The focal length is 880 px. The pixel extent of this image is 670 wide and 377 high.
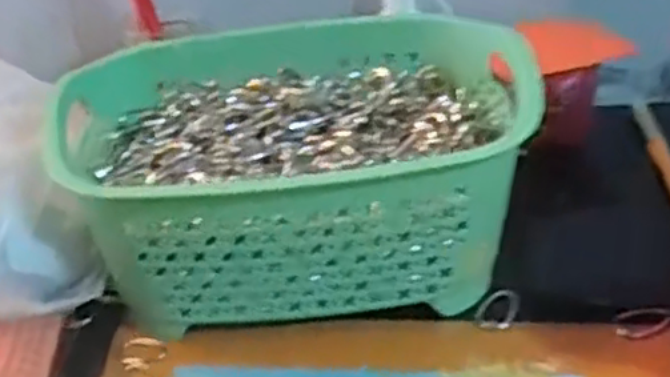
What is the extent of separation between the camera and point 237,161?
535 millimetres

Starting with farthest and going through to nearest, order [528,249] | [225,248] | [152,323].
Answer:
1. [528,249]
2. [152,323]
3. [225,248]

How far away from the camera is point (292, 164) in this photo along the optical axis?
21.30 inches

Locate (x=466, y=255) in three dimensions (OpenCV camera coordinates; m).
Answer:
(0.073, 0.037, 0.494)

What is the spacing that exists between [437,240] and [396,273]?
0.03 metres

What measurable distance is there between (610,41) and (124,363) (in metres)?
0.39

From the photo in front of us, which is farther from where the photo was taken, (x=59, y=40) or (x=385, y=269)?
(x=59, y=40)

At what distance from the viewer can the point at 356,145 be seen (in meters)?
0.56

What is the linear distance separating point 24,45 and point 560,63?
41.2 cm

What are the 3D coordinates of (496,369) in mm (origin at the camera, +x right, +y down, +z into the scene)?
(87, 98, 482)

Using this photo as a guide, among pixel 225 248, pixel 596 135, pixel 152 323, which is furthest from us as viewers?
pixel 596 135

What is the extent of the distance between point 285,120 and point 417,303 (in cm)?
15.2

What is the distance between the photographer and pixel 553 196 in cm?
62.9

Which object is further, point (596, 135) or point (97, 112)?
point (596, 135)

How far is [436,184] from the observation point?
0.47m

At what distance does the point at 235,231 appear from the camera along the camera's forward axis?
45.8 centimetres

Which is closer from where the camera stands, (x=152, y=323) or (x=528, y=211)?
(x=152, y=323)

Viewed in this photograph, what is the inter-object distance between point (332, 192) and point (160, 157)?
140 millimetres

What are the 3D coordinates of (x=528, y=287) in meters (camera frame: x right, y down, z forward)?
(0.116, 0.060, 0.542)

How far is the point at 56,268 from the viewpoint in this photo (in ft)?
1.67

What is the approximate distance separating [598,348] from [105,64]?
0.34m

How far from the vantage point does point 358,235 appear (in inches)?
18.42

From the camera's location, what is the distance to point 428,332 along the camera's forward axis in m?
0.52
